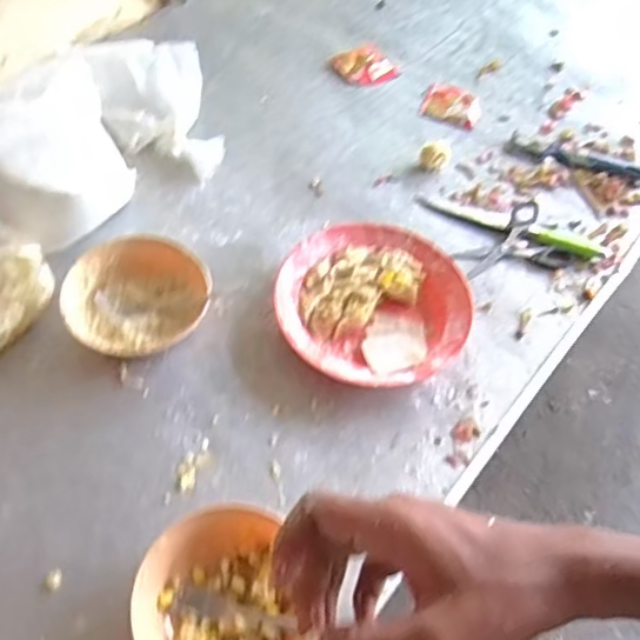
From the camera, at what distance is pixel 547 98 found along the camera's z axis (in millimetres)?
966

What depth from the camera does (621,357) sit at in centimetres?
156.2

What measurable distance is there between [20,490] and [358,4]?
870 mm

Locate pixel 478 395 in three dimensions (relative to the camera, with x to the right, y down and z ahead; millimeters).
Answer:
(166, 79, 698)

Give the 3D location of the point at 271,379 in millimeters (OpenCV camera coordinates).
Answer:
(-50, 61, 682)

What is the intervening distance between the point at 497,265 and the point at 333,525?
545 millimetres

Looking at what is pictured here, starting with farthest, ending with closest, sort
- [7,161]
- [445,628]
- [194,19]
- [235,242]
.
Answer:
[194,19] > [235,242] > [7,161] > [445,628]

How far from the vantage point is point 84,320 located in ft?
2.213

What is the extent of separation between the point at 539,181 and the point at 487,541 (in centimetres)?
67.7

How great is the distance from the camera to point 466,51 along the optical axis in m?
1.016

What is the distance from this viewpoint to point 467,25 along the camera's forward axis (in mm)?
1048

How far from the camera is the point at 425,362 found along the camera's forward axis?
68.3 centimetres

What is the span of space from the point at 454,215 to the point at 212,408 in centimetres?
39.4

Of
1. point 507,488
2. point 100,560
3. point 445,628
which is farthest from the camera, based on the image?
point 507,488

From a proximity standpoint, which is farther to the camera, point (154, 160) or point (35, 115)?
point (154, 160)

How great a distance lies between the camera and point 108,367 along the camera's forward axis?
2.193 ft

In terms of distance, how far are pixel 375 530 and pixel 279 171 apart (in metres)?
0.610

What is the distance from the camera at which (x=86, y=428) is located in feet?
2.067

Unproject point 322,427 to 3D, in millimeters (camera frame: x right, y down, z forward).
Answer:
(3, 107, 662)

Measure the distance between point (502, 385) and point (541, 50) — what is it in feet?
1.974

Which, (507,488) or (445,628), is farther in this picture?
(507,488)

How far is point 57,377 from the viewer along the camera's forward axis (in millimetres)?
658

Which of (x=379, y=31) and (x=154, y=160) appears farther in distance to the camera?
(x=379, y=31)
